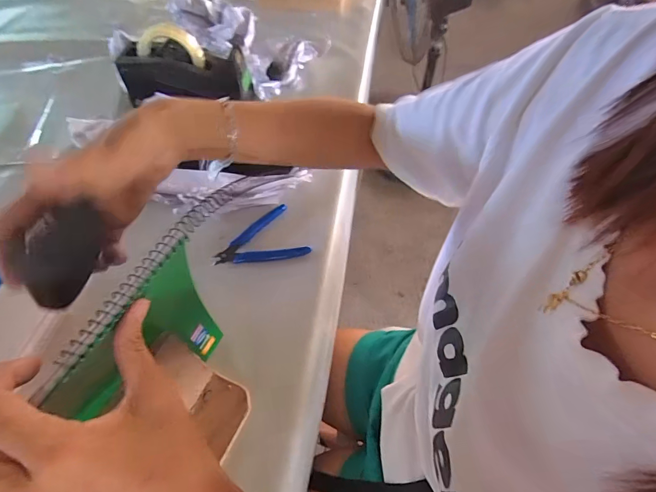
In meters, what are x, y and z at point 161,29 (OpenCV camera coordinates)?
(-0.249, -0.323, 0.565)

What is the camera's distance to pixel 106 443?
0.582ft

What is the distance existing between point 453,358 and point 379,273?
1.065 metres

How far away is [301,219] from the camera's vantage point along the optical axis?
0.522m

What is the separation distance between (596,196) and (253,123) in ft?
0.852

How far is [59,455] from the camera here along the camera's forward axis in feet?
0.538

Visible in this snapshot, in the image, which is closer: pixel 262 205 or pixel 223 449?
pixel 223 449

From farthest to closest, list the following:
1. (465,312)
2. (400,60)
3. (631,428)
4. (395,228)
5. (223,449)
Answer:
1. (395,228)
2. (400,60)
3. (223,449)
4. (465,312)
5. (631,428)

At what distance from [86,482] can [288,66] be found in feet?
2.186

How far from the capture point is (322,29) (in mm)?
838

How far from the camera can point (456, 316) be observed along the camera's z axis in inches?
12.13

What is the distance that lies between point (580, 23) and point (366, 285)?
1140 millimetres

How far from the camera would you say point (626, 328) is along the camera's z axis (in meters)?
0.164

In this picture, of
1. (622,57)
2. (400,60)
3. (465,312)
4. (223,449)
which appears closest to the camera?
(622,57)

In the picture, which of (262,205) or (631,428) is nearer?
(631,428)

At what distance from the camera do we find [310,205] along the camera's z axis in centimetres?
52.7

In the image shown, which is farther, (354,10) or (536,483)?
(354,10)

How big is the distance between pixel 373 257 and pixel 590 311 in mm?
1252

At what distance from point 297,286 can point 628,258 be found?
360mm

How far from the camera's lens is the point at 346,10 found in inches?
32.99

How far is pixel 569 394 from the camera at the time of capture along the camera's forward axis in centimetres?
18.2

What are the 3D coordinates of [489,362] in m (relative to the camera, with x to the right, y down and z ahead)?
(0.107, 0.078, 0.251)

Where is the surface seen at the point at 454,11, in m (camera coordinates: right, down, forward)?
(0.391, -0.725, 1.168)
